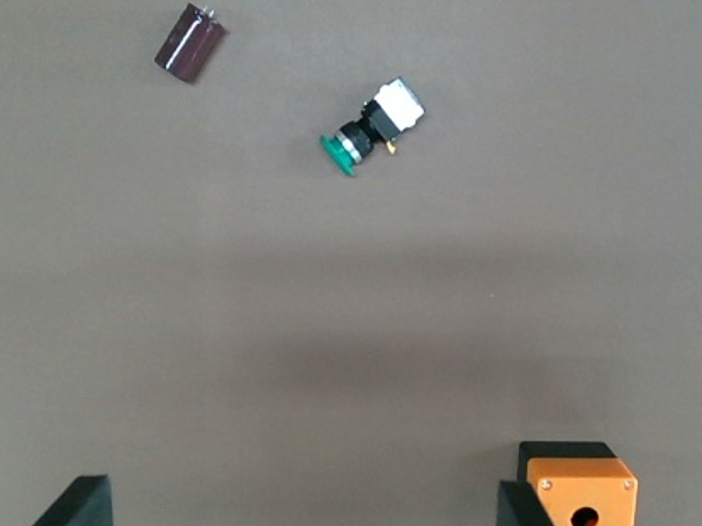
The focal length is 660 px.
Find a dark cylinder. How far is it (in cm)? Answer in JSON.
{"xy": [189, 44], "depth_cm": 48.6}
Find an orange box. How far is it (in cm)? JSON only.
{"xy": [580, 506], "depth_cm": 50.9}
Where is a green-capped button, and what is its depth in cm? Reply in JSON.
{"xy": [367, 134], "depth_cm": 49.9}
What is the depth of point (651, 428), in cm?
56.2
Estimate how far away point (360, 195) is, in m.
0.528
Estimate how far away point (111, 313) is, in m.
0.548
